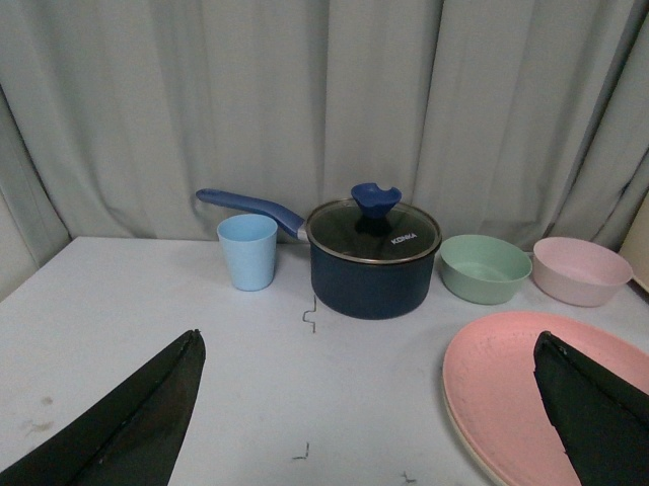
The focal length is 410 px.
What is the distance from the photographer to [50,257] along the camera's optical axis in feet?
2.012

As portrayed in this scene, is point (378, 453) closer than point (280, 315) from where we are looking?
Yes

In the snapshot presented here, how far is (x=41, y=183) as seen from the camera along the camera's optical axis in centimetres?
58.7

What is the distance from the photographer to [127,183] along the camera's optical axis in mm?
592

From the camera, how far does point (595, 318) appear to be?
0.515 m

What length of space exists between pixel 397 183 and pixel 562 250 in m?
0.269

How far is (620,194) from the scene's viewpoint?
1.872ft

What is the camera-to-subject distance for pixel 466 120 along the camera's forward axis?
1.660 ft

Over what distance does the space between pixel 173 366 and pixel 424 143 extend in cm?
50.1

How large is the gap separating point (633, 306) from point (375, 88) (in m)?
0.446

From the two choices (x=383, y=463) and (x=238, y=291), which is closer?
(x=383, y=463)

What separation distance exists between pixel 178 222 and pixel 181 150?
12.5 centimetres

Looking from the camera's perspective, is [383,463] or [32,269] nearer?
[383,463]

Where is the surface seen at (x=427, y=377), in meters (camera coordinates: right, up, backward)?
(0.108, -0.135, -0.424)

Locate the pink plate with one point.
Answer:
(527,389)

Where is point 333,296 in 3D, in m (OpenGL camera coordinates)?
(0.011, -0.058, -0.501)

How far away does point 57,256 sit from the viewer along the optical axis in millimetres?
609

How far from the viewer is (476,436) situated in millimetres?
349
